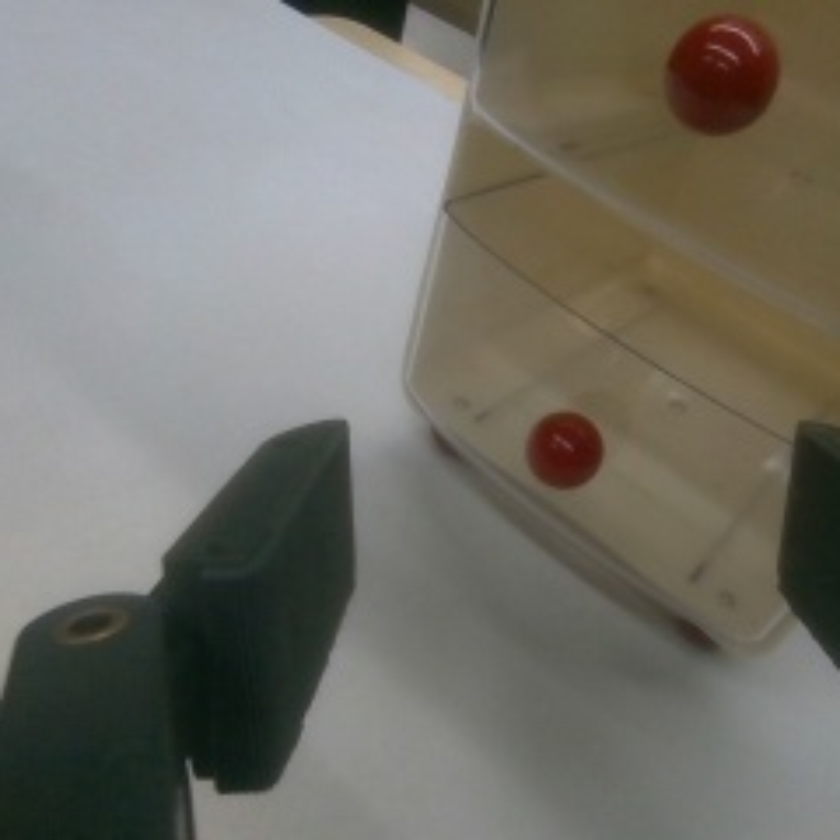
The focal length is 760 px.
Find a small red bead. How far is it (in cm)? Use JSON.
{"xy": [565, 446], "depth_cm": 16.5}
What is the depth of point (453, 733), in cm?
17.5
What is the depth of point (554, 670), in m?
0.194
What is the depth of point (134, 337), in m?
0.245
